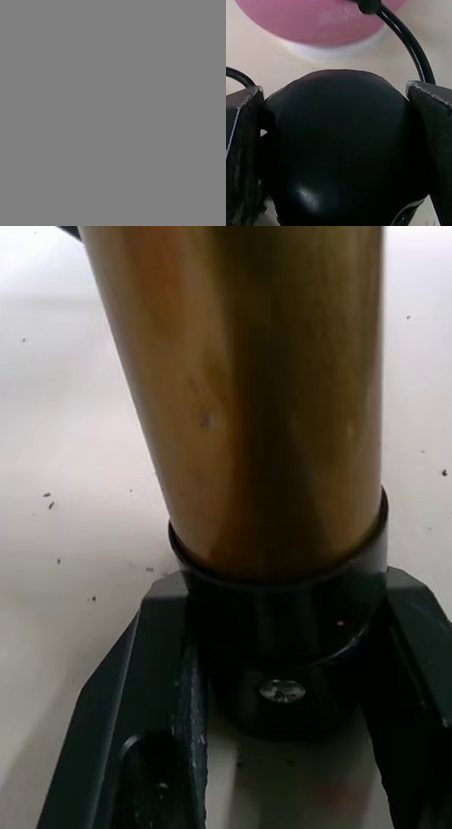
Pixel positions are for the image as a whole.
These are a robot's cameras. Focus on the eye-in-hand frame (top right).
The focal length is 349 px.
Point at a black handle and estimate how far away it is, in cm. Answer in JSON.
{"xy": [342, 162], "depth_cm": 7.7}
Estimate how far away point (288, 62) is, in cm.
34.1
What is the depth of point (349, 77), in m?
0.097
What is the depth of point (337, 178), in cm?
7.6
